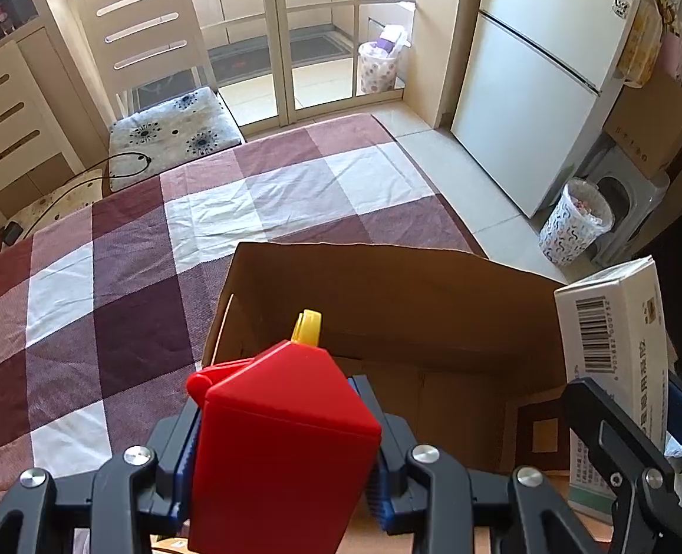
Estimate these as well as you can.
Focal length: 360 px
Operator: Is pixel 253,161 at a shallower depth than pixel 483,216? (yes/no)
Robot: Yes
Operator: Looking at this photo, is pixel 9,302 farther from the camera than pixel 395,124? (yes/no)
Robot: No
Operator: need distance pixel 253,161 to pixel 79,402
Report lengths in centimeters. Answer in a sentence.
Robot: It comes to 36.2 cm.
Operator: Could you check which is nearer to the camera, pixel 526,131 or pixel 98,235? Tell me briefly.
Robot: Pixel 98,235, by the look of it.
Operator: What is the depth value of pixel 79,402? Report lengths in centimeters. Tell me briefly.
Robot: Maybe 28.2 cm.
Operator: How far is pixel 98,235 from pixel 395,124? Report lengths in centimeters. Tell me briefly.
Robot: approx 155.0 cm
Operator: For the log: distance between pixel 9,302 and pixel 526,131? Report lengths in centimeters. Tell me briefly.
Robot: Roughly 158.3 cm.
